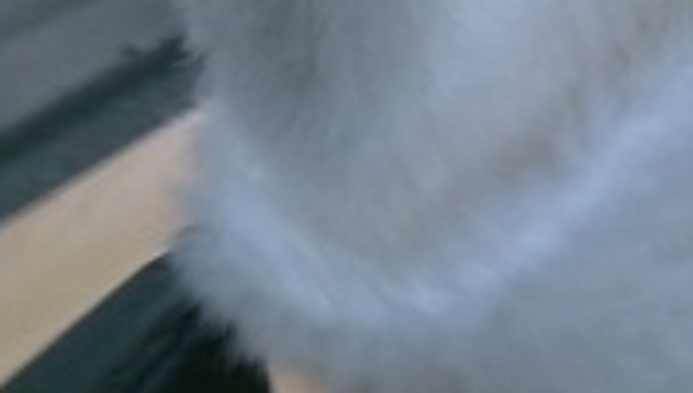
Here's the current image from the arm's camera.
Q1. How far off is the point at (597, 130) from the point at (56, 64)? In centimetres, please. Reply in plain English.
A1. ~157.0 cm

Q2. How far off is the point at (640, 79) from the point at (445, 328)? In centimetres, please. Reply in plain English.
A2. ~3.3 cm

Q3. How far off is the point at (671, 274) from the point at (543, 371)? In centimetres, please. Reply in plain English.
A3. ~1.7 cm

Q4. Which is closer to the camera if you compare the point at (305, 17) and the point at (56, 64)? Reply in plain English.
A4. Looks like the point at (305, 17).

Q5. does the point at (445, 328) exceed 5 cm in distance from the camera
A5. Yep

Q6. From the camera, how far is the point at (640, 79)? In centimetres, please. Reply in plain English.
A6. Its depth is about 8.6 cm.

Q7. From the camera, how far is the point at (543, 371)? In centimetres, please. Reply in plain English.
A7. It's 8.3 cm away.

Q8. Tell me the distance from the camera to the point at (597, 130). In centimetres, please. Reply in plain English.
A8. About 8.6 cm from the camera.

